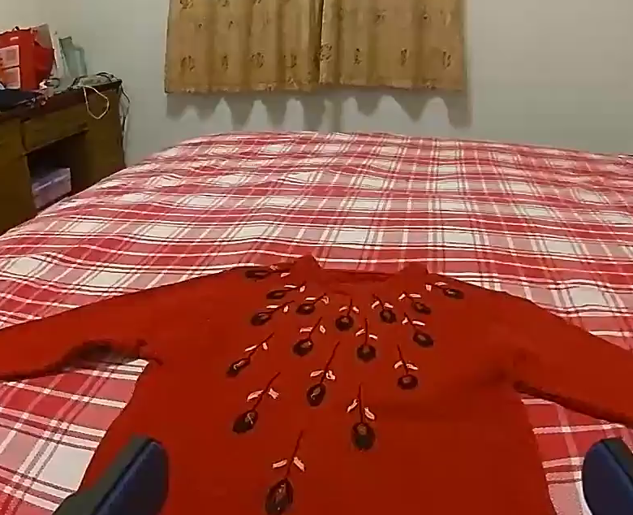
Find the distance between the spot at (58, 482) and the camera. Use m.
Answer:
0.339
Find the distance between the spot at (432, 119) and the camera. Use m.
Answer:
2.309
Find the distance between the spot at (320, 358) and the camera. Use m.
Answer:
0.476
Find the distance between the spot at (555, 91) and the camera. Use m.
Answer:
2.103
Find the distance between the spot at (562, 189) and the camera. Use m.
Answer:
1.011
